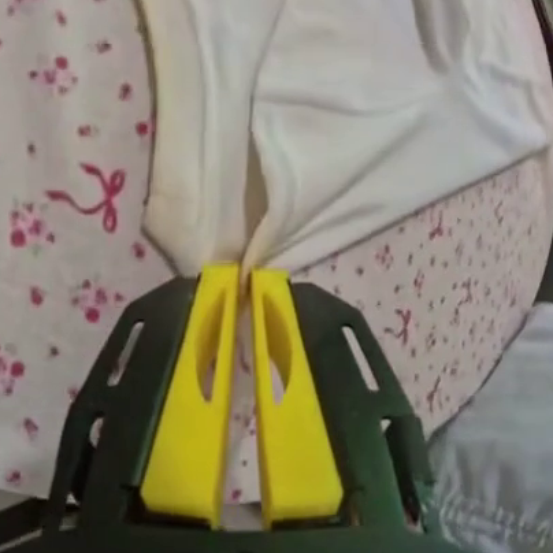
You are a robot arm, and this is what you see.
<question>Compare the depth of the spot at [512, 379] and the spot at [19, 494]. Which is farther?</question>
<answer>spot at [512, 379]</answer>
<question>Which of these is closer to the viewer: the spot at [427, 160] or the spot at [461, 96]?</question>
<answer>spot at [427, 160]</answer>
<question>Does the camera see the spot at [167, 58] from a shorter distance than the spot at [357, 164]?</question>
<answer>yes</answer>
